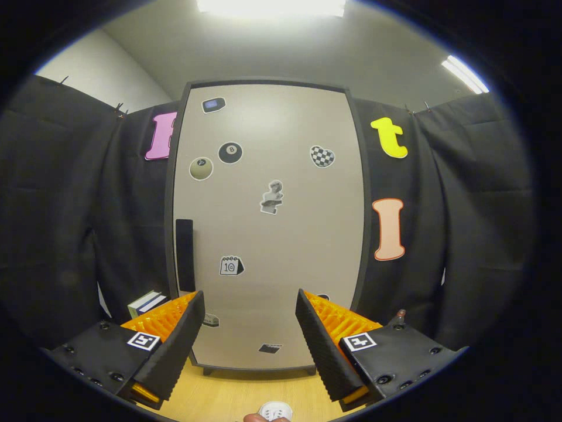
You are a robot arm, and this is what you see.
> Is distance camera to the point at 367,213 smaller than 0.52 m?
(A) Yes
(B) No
(A) Yes
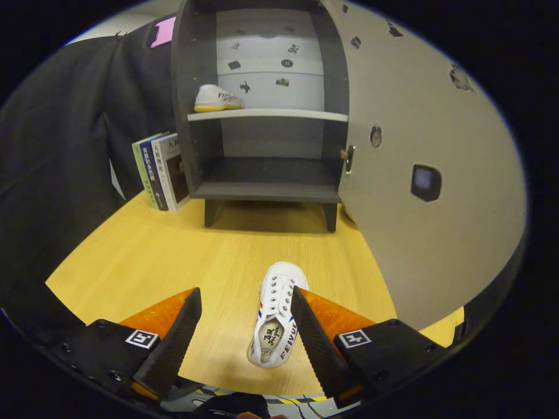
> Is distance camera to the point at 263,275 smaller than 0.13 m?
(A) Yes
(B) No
(B) No
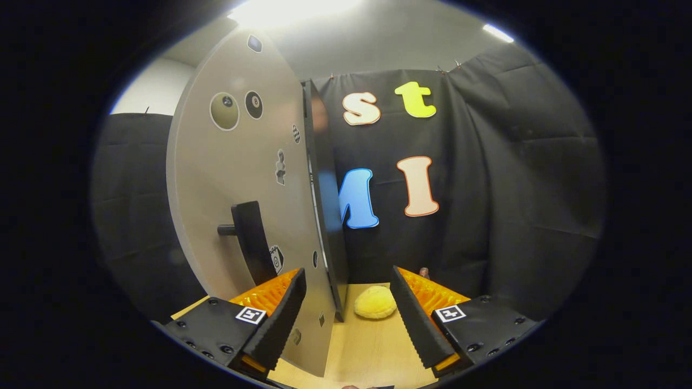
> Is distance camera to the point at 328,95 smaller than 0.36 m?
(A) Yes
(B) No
(B) No
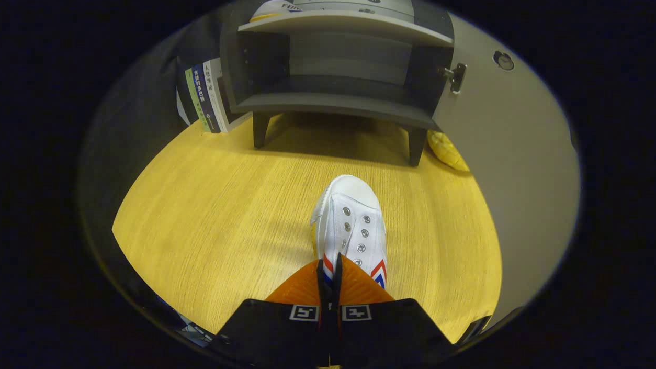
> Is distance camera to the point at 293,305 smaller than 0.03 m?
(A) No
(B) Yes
(A) No
